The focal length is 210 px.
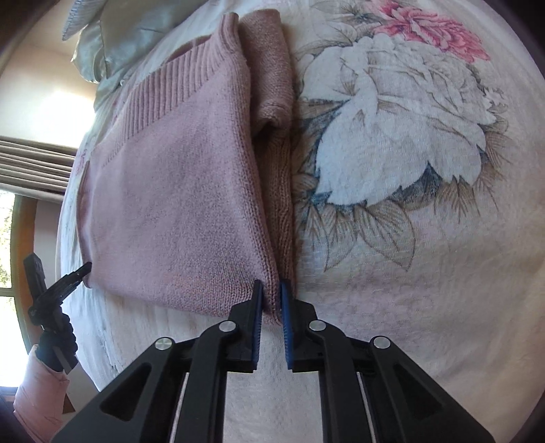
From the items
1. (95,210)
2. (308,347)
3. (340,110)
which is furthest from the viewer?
(95,210)

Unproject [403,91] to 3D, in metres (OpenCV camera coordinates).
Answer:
(0.078, -0.084, 0.085)

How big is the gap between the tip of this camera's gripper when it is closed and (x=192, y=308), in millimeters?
67

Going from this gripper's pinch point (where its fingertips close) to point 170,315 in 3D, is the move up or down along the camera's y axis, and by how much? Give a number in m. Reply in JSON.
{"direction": "down", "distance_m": 0.037}

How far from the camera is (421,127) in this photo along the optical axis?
3.22 inches

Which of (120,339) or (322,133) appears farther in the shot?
(120,339)

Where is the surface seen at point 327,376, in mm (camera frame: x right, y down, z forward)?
(17, 45, 52)

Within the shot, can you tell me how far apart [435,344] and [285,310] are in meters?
0.089

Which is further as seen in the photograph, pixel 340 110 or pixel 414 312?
pixel 340 110

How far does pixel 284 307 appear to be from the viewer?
0.303ft

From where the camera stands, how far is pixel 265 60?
0.384ft

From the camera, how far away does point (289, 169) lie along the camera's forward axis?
121mm

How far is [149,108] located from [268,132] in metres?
0.149

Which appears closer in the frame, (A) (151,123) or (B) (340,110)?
(B) (340,110)

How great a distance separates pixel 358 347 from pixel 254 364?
0.134ft

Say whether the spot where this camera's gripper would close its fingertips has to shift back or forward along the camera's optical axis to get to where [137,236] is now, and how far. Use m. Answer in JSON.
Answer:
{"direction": "forward", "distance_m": 0.051}

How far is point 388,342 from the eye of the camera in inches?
2.45

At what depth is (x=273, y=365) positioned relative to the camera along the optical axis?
4.46 inches

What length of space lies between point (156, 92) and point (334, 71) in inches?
6.95

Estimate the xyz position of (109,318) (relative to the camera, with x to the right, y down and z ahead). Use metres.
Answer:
(-0.269, 0.142, 0.243)

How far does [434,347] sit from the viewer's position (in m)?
0.076

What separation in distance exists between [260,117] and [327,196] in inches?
2.44

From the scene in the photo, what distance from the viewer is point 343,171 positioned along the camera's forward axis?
104 mm

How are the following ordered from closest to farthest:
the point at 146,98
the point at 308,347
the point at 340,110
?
the point at 308,347 < the point at 340,110 < the point at 146,98

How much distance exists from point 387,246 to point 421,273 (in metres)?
0.024

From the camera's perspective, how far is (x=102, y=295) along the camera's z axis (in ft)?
0.833

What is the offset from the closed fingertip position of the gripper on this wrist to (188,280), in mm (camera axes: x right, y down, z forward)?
(-64, 0, 17)
